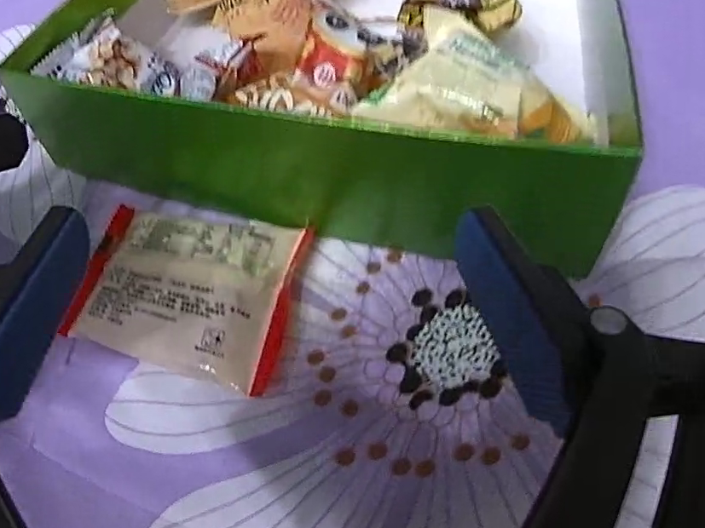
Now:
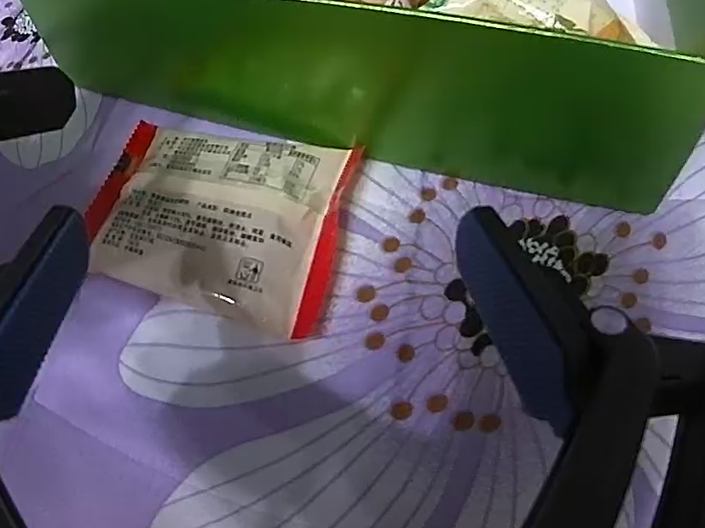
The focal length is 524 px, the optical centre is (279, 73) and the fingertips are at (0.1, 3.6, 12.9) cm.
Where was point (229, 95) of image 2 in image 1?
[197, 182]
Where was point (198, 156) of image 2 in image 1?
[169, 237]
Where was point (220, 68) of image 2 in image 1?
[188, 159]
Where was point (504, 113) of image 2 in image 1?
[433, 200]
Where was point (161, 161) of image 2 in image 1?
[138, 241]
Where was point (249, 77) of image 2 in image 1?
[214, 167]
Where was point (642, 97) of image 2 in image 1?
[560, 184]
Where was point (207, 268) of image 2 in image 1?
[178, 336]
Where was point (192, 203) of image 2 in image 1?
[164, 280]
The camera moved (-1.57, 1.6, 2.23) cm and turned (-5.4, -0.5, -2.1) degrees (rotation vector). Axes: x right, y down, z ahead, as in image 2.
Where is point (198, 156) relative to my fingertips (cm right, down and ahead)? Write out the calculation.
In image 1: (169, 237)
Lens distortion: too large to triangulate
Estimated depth ≈ 18.8 cm
Right of the camera = (x − centre x) × depth / focal length = (198 − 279) × 18.8 / 524 = -2.9 cm
Down from the camera = (y − centre y) × depth / focal length = (156 − 73) × 18.8 / 524 = 3.0 cm
Offset = (right, down, depth) − fingertips = (-2.9, 3.0, 18.8) − (0.1, 3.6, 12.9) = (-3.0, -0.6, 5.9) cm
Would closing now pinch that exact spot? no
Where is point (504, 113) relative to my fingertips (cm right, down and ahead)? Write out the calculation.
In image 1: (433, 200)
Lens distortion: too large to triangulate
Estimated depth ≈ 14.2 cm
Right of the camera ≈ 6.5 cm
Down from the camera ≈ 1.2 cm
Offset = (right, down, depth) − fingertips = (6.5, 1.2, 14.2) − (0.1, 3.6, 12.9) = (6.4, -2.4, 1.3) cm
Would closing now pinch that exact spot? no
